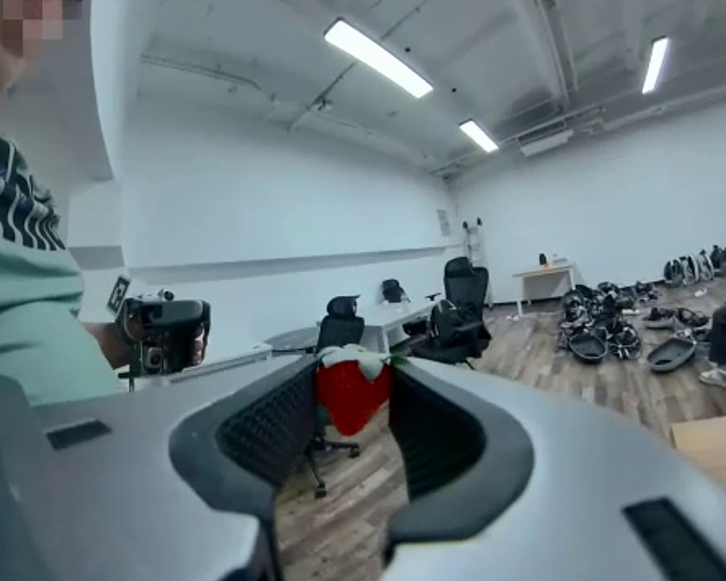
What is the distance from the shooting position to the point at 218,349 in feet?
6.244

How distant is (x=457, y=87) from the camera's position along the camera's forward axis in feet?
8.196

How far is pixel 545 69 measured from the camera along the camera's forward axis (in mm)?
2085

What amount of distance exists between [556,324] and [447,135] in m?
3.525

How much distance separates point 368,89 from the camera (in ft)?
7.646

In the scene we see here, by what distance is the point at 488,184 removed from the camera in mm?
4612

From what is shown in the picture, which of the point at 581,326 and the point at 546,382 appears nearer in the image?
the point at 546,382

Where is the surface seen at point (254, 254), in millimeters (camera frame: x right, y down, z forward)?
(-1066, -328, 2280)

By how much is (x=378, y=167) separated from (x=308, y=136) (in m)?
1.288

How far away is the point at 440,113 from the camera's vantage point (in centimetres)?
304.8

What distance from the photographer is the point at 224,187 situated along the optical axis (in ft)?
6.676

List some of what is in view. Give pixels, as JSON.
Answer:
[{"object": "red strawberry", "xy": [352, 393]}]

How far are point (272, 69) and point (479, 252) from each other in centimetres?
498.3

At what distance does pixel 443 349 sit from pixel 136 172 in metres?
2.917

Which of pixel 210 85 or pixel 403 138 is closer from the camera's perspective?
pixel 210 85

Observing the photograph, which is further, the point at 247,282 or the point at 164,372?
the point at 247,282

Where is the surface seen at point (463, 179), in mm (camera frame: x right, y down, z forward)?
(2305, -2434, 4971)

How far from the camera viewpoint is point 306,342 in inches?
80.54
